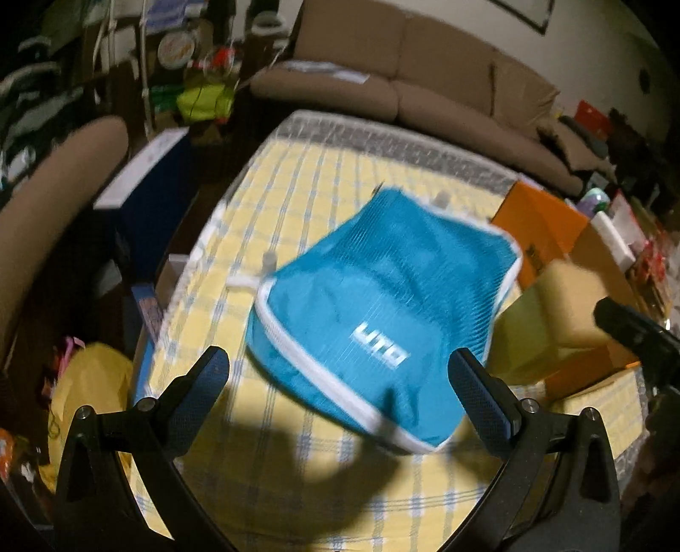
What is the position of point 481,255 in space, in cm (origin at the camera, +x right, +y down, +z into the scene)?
(12.2, -1.6, 19.9)

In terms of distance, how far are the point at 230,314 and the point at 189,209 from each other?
32.20 inches

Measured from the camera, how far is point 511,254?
0.648 ft

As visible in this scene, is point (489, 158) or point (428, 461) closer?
point (428, 461)

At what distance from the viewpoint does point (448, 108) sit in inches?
36.92

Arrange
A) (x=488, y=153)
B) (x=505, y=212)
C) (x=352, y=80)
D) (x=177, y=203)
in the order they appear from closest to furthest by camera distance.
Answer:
(x=505, y=212) < (x=177, y=203) < (x=352, y=80) < (x=488, y=153)

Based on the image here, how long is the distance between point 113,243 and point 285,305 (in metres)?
0.68

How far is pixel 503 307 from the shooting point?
0.762 feet

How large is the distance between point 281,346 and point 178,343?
8.8cm

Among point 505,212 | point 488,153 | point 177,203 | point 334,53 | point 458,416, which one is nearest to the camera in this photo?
point 458,416

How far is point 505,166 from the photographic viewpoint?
97.7 cm

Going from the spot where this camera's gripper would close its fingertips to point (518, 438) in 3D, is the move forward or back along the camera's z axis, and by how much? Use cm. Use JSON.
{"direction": "back", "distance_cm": 8.0}

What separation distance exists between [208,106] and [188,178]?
17.40 inches

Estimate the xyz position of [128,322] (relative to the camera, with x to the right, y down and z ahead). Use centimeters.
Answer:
(-51.3, 11.8, 48.4)

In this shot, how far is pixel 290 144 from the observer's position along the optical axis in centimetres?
36.7

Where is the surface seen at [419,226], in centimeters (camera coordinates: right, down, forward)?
(6.7, -3.9, 20.7)

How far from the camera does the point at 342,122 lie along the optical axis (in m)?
0.47

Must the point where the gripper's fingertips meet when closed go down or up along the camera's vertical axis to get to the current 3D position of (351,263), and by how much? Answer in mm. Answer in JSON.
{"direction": "up", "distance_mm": 41}

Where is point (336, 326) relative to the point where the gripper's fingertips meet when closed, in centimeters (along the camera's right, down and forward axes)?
(-0.1, -0.5, 1.7)

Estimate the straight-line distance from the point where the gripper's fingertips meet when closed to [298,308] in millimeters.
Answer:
32

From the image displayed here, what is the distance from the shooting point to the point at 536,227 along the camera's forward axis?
0.701ft

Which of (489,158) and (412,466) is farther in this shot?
(489,158)

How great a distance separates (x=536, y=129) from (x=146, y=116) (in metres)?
2.15

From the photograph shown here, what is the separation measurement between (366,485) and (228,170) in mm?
1151

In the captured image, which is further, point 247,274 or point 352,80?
point 352,80

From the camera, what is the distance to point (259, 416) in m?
0.14

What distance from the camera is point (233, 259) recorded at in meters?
0.22
